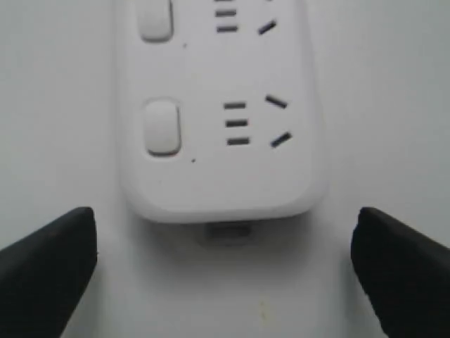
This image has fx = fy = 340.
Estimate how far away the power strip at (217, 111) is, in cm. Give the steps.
Real size ≈ 6.3 cm
Edge pixels: (119, 111), (320, 111)
Size in pixels = 320 − 119 = 201 px
Depth = focal length × real size ÷ size in pixels = 340 × 6.3 ÷ 201 = 10.7 cm
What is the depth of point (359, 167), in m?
0.139
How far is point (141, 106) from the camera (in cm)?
10.7
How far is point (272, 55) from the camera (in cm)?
11.2
